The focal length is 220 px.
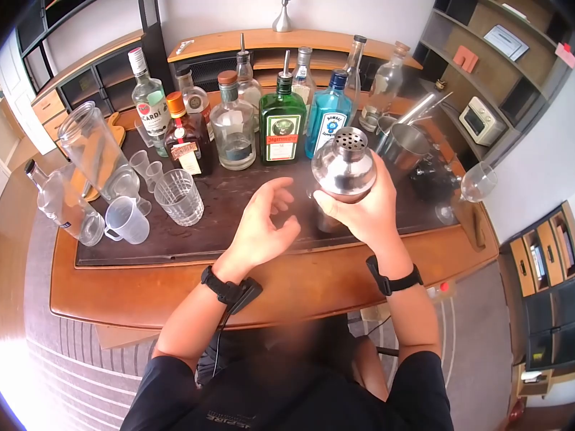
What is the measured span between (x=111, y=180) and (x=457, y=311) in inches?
70.88

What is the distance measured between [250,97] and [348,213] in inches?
17.31

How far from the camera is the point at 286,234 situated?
0.966 feet

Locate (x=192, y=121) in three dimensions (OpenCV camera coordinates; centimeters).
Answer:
(-19.2, -18.9, 38.9)

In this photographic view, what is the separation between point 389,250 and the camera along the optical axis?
10.92 inches

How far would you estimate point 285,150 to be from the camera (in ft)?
1.57

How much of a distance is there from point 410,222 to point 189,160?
57.5 cm

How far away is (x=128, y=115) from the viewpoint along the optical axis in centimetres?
59.9

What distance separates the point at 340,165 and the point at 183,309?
0.30 meters

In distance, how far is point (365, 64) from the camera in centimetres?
145.8

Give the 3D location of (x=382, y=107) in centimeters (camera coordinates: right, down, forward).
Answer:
(27.1, -31.4, 54.3)

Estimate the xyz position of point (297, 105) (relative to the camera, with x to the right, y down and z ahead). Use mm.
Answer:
(18, -216, 397)

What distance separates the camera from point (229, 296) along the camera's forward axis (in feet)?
0.99

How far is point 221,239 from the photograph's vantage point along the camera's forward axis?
42.9cm

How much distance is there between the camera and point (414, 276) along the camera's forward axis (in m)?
0.28

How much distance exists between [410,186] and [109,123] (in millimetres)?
1025

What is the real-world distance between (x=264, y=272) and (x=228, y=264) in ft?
0.39

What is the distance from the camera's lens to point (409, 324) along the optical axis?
10.92 inches
